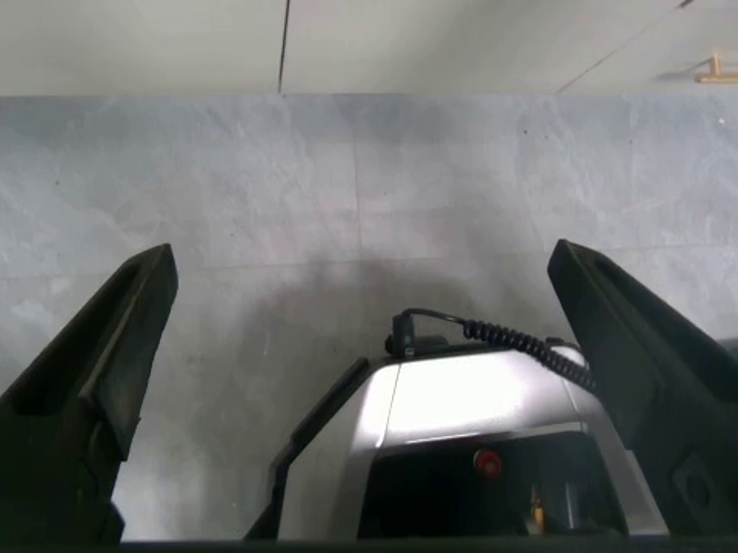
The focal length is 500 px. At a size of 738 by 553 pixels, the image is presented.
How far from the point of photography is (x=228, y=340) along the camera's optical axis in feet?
2.415

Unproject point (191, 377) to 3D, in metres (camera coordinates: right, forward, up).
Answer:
(-0.266, 0.723, -0.151)

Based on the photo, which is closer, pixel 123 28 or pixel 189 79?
pixel 123 28

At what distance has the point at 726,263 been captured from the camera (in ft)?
3.097

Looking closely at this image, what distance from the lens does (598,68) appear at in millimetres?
691

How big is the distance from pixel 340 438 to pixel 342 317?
25.4cm

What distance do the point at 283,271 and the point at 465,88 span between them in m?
0.370

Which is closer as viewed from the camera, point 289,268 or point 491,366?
point 491,366

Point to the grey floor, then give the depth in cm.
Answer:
[299, 200], 76.2 cm

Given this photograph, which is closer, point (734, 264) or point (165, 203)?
point (165, 203)

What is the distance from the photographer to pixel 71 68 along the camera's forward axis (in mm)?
518

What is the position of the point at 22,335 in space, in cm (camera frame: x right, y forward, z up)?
(-50.1, 67.5, -8.5)

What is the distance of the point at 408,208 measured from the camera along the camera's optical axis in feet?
2.631

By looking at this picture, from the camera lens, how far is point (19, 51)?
47.4cm

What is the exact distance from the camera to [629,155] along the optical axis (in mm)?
896

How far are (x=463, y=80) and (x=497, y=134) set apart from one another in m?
0.176

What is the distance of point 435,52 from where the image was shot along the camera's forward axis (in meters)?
0.589

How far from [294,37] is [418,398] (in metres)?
0.410
